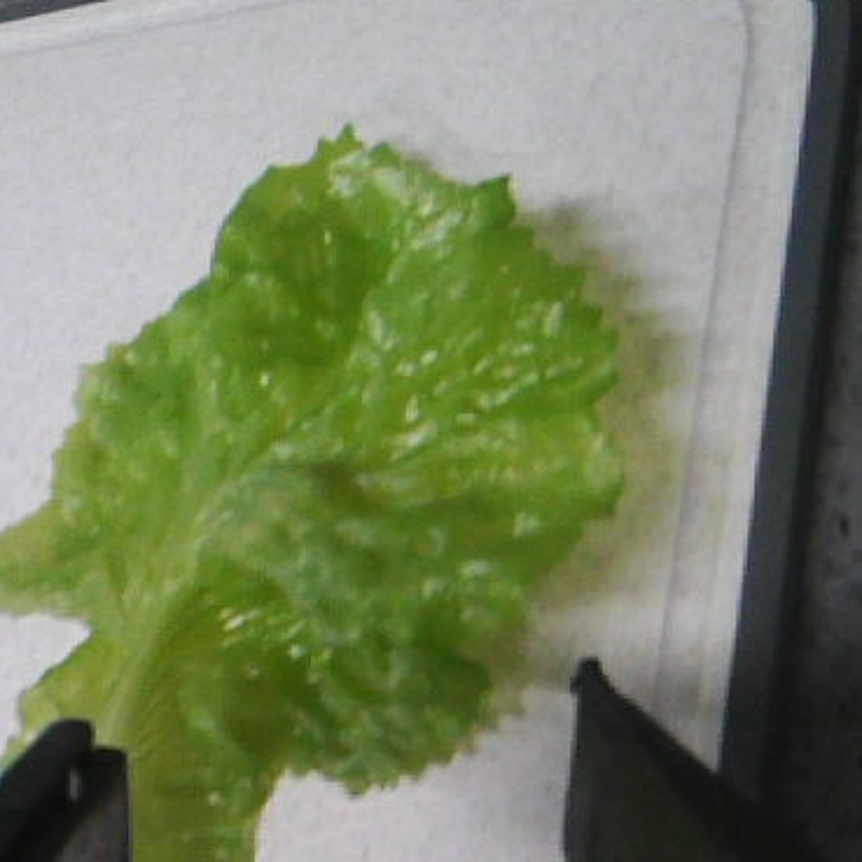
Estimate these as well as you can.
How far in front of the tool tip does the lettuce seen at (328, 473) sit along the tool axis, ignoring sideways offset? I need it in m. 0.073 metres
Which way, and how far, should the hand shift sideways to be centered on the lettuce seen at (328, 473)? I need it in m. 0.002 metres to the left
